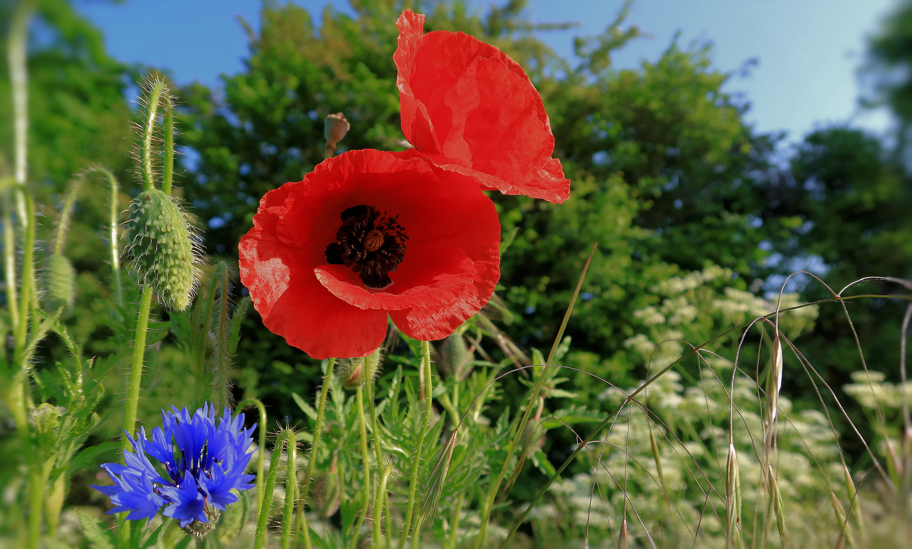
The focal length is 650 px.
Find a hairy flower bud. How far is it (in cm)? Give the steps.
Position in the image: (162, 247)
Endpoints: (146, 190), (180, 310)
Size in the image = sqrt((180 - 146)^2 + (310 - 190)^2) = 125 px
Real size: about 3.0 cm
Depth = focal length * real size / size in the image = 650 * 3.0 / 125 = 15.6 cm
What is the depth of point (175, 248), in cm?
15.5
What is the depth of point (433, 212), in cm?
18.5
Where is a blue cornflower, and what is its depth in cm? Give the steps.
Position in the image: (183, 469)
Endpoints: (112, 500), (251, 438)
Size in the image = sqrt((251 - 112)^2 + (500 - 438)^2) = 152 px
Real size: about 3.4 cm
Depth = focal length * real size / size in the image = 650 * 3.4 / 152 = 14.5 cm
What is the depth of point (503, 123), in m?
0.188
